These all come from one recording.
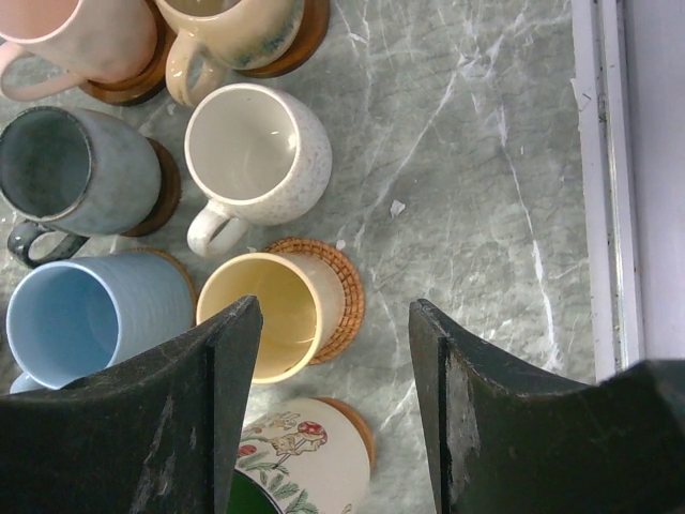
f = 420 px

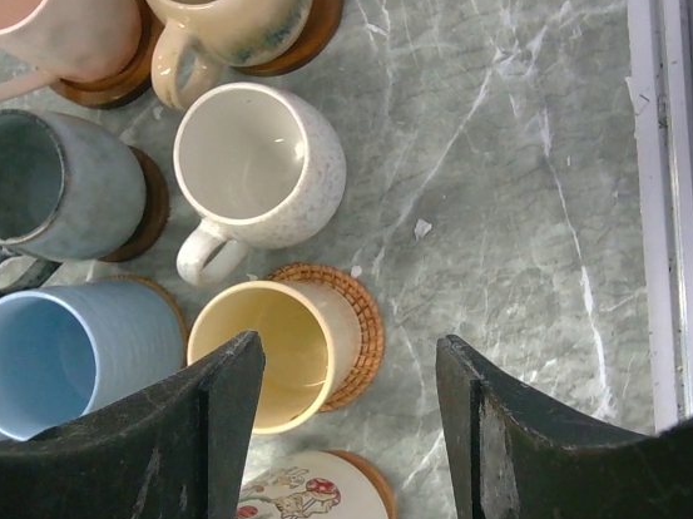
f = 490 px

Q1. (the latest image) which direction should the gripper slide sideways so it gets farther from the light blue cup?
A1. Right.

